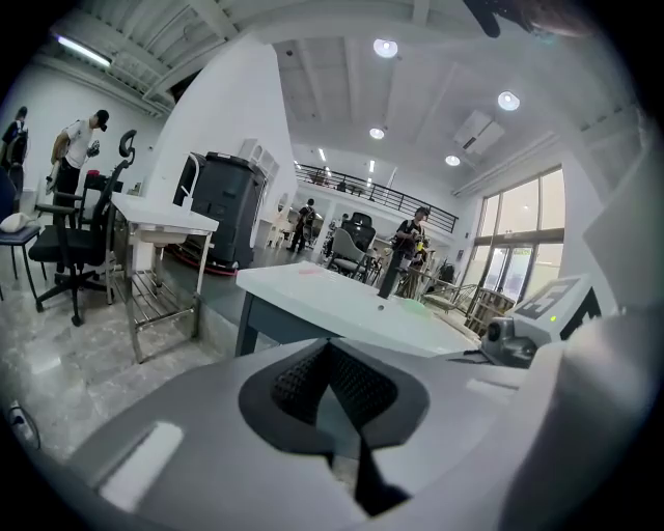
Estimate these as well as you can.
1. does the spot at pixel (280, 341) sit closer to the lens than the spot at pixel (353, 247) does
yes
2. Please tell me the depth of the spot at pixel (308, 157) as seen from the camera. (Unit: meters)
6.98
3. What depth would a depth sensor at the camera report for the spot at pixel (348, 143)? (Unit: meters)
5.57
4. Which of these is closer to the viewer: the spot at pixel (462, 252) or the spot at pixel (425, 186)?
spot at pixel (462, 252)
